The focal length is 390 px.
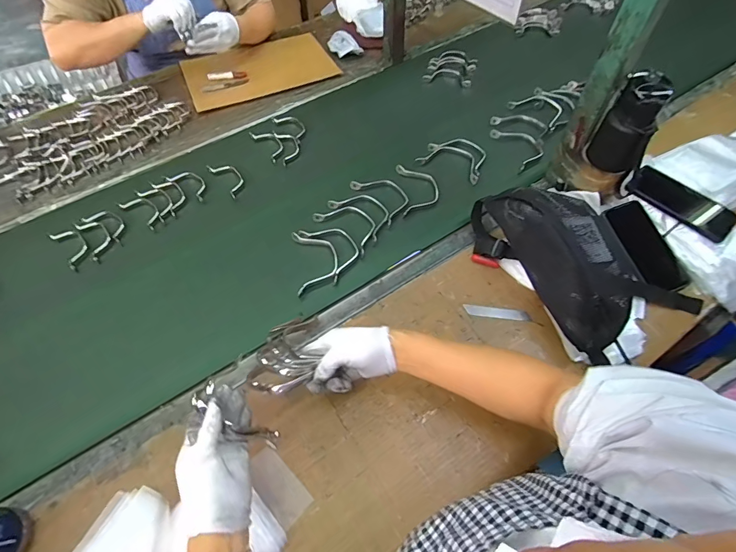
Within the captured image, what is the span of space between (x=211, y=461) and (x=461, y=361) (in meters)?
0.301

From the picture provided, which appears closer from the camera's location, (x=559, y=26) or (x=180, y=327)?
(x=180, y=327)

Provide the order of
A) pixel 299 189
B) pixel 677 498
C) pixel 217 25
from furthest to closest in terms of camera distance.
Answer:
pixel 217 25
pixel 299 189
pixel 677 498

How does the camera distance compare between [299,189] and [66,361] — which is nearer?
[66,361]

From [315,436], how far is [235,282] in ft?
1.062

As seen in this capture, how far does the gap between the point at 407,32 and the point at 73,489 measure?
4.032 feet

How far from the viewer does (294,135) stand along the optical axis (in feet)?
2.773

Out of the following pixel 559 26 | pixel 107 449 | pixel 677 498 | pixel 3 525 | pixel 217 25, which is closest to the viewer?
pixel 677 498

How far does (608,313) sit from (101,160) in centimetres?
98.0

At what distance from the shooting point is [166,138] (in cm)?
86.2

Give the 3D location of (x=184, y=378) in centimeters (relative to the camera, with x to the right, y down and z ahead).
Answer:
(-31.8, 17.9, 67.8)

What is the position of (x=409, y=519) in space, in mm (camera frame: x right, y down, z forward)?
(52, 301, 481)

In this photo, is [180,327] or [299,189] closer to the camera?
[180,327]

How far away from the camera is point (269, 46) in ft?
3.534

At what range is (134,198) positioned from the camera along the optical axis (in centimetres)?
75.4

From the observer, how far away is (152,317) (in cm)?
67.9

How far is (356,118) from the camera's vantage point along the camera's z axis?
0.864m

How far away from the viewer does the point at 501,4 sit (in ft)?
2.153

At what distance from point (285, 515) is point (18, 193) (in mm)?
802

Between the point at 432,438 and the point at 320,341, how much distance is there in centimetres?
20.2

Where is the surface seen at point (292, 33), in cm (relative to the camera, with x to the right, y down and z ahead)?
(-21.4, -69.0, 111.1)

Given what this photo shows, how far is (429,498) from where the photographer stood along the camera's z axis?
1.625ft

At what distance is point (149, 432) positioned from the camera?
53.7 cm
